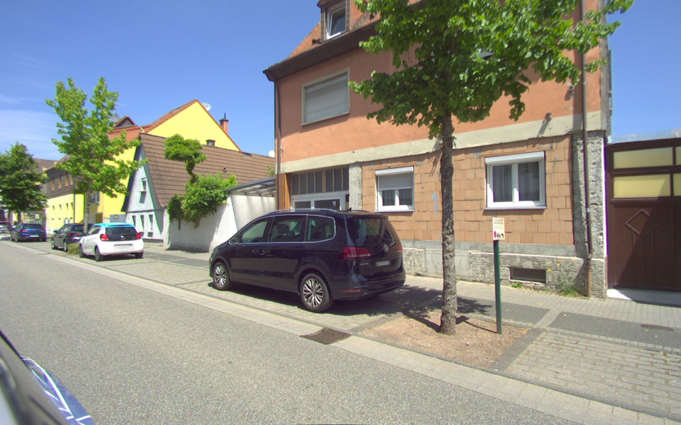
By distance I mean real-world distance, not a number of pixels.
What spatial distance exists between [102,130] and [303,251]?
16.2 meters

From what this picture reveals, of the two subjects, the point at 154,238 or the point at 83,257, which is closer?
the point at 83,257

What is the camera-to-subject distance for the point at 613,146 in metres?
7.60

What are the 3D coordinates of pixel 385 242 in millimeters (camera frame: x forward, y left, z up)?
(6081, -867, -520)

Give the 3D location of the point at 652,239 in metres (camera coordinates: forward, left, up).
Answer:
(7.20, -6.46, -0.57)

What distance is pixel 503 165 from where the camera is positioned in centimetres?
850

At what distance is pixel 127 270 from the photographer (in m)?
11.5

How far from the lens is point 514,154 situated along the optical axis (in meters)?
8.01

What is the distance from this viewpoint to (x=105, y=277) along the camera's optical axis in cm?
1011

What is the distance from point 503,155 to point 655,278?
3.79 meters

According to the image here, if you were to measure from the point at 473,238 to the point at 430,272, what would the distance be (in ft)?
4.64

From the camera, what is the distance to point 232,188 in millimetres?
16304

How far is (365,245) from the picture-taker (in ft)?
18.5

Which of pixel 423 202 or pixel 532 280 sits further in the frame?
pixel 423 202

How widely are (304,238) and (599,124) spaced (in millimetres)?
6228

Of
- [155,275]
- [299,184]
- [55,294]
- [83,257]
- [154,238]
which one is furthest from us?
[154,238]

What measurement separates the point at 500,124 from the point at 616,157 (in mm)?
2434

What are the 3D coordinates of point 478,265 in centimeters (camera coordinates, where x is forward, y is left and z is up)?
(842, -341, -125)

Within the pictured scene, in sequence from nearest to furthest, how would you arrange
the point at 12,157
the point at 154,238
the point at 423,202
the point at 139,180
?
the point at 423,202 < the point at 154,238 < the point at 139,180 < the point at 12,157

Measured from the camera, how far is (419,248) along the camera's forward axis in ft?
31.1

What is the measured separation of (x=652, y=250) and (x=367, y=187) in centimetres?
662

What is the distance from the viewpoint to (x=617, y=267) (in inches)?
297

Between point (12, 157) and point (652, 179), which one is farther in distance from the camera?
point (12, 157)
